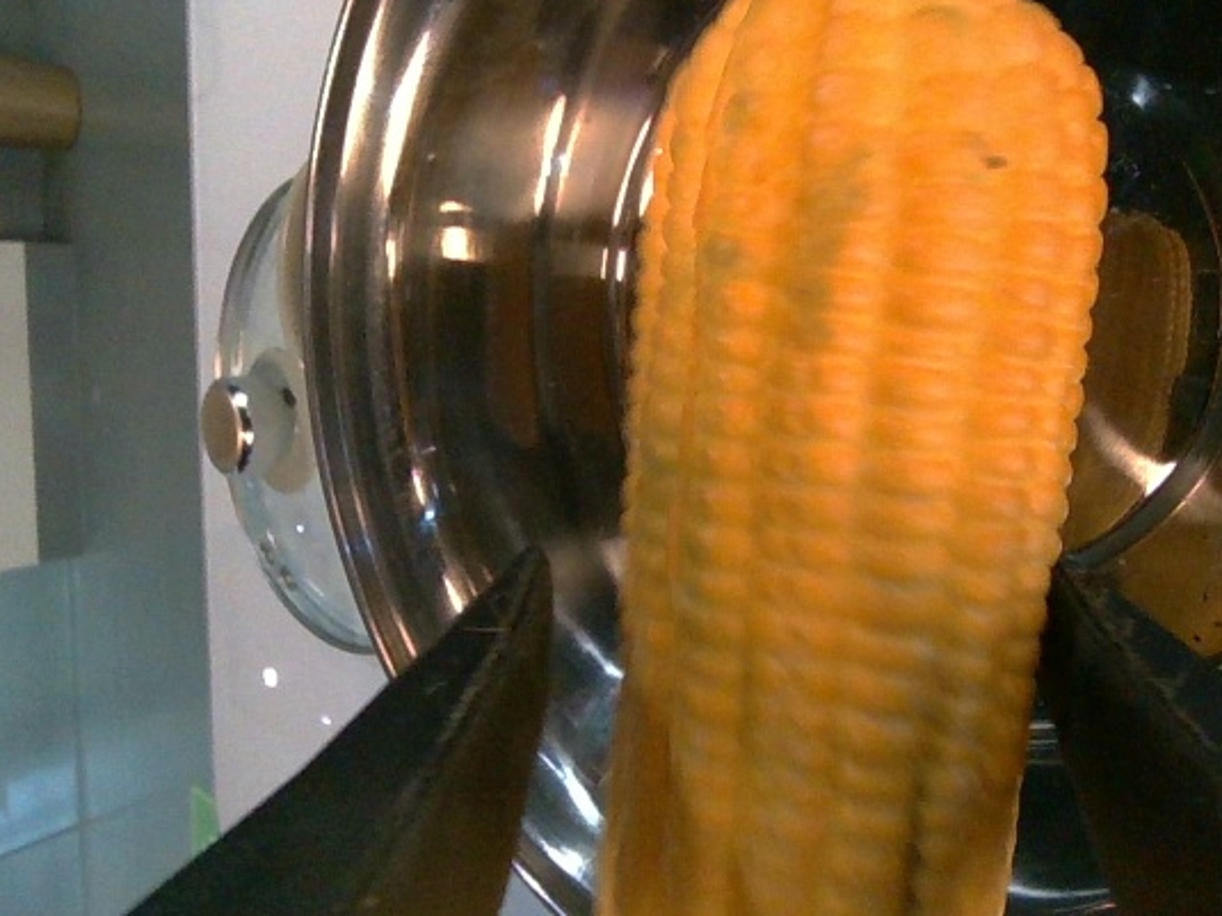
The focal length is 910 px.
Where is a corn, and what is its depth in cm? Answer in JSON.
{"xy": [866, 282], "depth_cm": 8.4}
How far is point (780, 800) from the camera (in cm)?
8.6
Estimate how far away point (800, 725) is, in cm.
8.5
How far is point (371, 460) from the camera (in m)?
0.22
